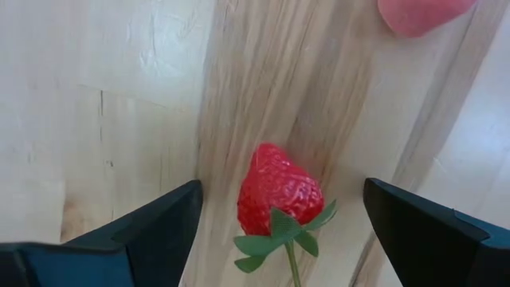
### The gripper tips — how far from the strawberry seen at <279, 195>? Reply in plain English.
The straight-line distance between the gripper tips and the strawberry seen at <279, 195> is 0.026 m.

